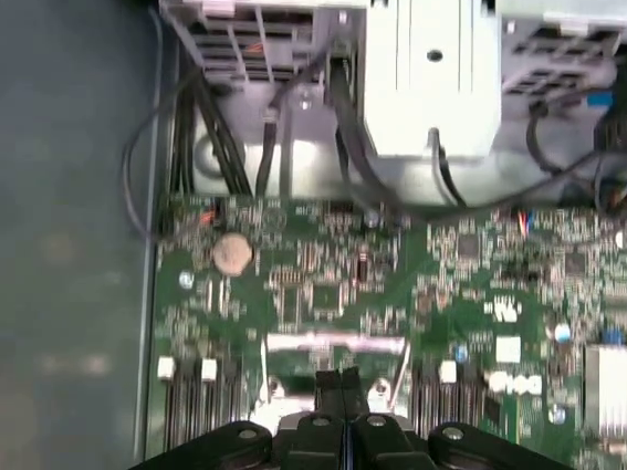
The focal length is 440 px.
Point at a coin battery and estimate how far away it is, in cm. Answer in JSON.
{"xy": [233, 254], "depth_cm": 22.1}
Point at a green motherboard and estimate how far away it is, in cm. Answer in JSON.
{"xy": [327, 272], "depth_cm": 22.8}
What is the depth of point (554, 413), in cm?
22.6
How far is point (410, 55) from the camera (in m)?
0.152
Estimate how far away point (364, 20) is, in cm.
15.6
